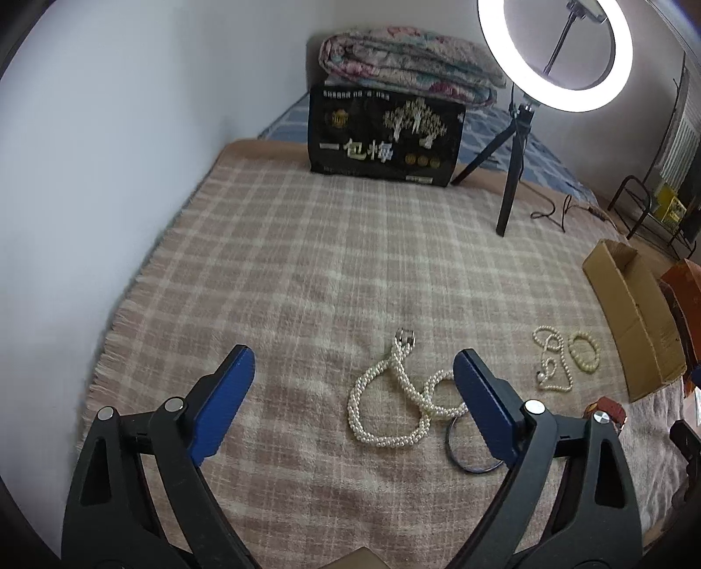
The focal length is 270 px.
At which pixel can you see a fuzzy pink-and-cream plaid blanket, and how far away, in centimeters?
(285, 263), 28.2 centimeters

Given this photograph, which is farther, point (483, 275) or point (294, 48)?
point (294, 48)

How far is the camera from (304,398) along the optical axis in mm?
197

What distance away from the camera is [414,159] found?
380mm

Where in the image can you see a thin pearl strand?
(553,360)

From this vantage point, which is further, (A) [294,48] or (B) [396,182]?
(A) [294,48]

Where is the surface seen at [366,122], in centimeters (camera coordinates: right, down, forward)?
(2.2, -22.6, 34.9)

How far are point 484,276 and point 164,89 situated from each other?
1.573 feet

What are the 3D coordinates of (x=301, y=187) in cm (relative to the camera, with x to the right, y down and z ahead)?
(-7.3, -13.1, 37.6)

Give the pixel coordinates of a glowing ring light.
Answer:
(554, 48)

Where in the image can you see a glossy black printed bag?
(386, 136)

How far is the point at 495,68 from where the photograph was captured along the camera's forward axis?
66.8 centimetres

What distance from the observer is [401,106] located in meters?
0.330

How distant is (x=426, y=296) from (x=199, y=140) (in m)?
0.411

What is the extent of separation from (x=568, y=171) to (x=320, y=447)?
107.7 centimetres

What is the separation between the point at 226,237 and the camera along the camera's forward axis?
0.300 m

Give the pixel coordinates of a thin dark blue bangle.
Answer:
[456, 455]

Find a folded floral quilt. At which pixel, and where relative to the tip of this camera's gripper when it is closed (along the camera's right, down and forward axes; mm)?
(408, 61), offset (211, -835, 624)

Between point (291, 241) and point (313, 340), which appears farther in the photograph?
point (291, 241)

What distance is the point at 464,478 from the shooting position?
6.29 inches

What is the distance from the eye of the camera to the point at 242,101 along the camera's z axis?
0.439m

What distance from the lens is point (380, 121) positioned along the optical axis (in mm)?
347

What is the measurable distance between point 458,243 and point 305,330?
22.4 centimetres
